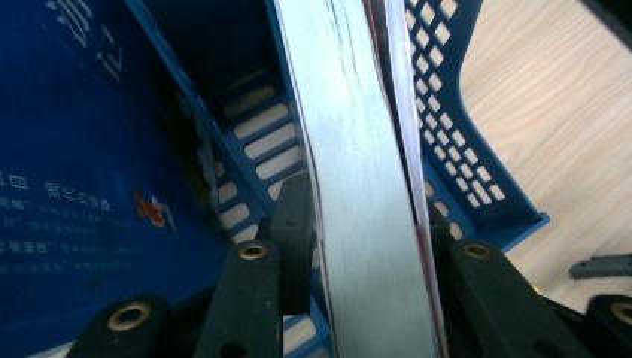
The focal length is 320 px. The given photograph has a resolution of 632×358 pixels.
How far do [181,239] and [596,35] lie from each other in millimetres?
497

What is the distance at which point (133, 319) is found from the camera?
0.187 feet

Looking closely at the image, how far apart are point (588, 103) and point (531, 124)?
0.07m

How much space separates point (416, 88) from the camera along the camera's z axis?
0.28 meters

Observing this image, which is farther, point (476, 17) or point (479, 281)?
point (476, 17)

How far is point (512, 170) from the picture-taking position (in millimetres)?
330

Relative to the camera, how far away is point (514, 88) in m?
0.35

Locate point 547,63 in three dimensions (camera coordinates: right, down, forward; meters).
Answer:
(0.264, -0.132, 0.366)

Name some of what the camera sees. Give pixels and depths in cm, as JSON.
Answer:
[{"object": "blue cover", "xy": [82, 172], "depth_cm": 11.9}]

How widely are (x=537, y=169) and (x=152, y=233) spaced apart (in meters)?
0.36

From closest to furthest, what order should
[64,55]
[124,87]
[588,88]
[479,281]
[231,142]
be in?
[479,281] → [64,55] → [124,87] → [231,142] → [588,88]

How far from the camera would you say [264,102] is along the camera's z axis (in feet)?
1.08

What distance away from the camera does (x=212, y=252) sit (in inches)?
8.95

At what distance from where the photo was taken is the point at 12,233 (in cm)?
8.0

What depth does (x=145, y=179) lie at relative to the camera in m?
0.17

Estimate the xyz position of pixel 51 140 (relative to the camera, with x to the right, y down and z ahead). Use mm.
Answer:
(-89, -13, 108)

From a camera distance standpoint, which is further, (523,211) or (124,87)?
(523,211)

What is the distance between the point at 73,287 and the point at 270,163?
0.23m
